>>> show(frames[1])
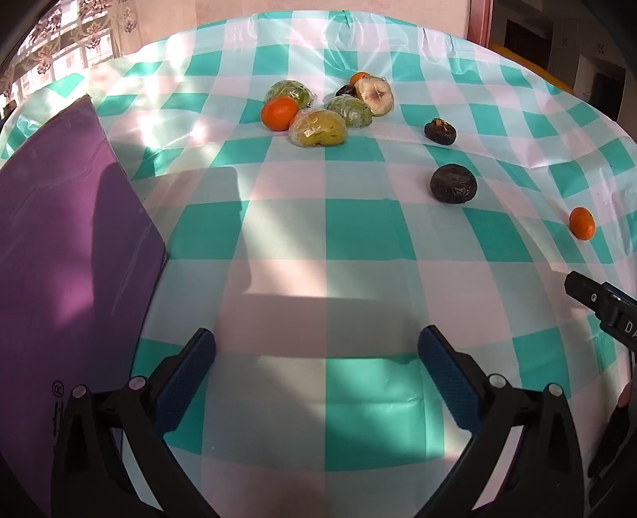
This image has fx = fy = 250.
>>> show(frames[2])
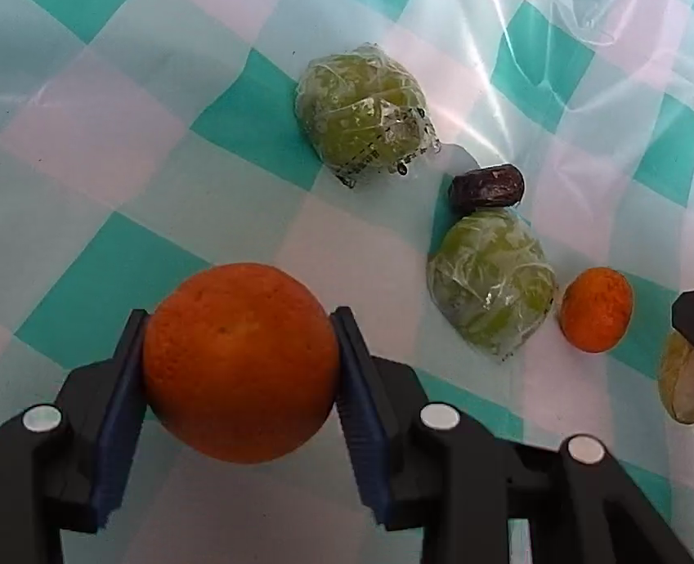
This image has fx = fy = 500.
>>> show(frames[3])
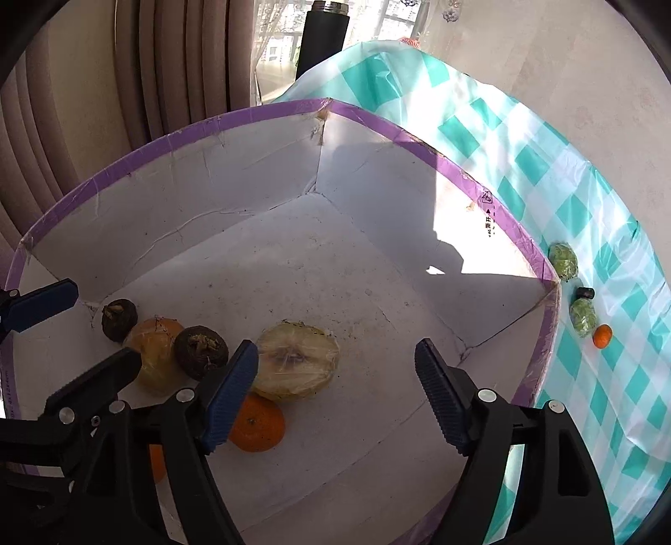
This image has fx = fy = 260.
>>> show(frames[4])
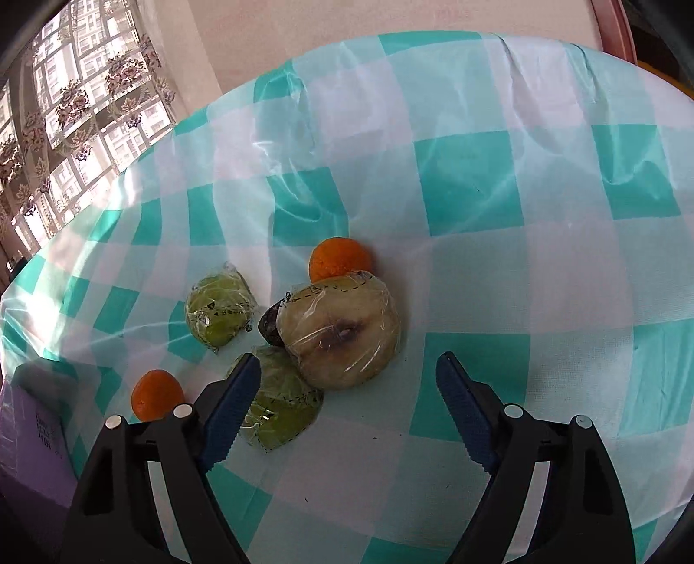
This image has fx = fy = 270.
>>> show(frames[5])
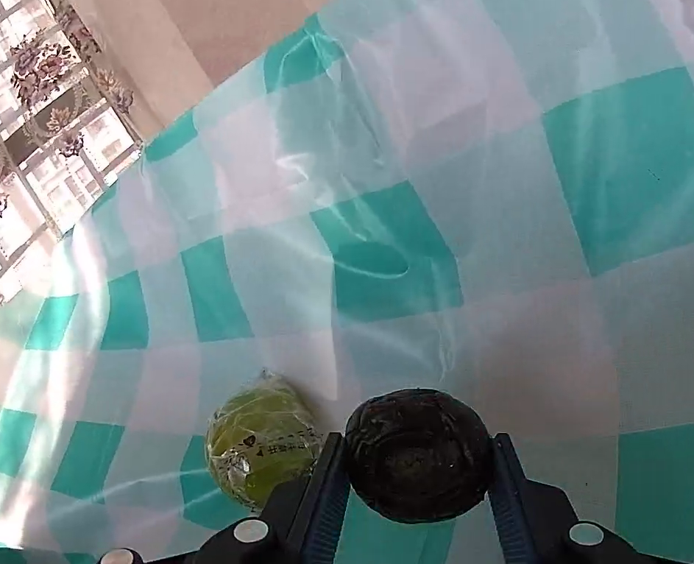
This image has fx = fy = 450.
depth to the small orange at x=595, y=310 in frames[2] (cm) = 21.0
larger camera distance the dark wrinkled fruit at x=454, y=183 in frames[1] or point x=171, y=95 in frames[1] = point x=171, y=95 in frames[1]
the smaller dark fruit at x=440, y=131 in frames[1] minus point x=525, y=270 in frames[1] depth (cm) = 10.0
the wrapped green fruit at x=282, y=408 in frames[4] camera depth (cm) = 12.4
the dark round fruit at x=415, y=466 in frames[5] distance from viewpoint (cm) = 10.2
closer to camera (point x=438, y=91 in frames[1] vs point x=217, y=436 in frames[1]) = point x=217, y=436 in frames[1]
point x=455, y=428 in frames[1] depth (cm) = 8.4
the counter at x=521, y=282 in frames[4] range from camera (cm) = 11.7
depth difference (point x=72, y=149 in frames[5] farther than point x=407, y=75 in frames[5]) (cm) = 76.6
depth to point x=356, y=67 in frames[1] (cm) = 29.9
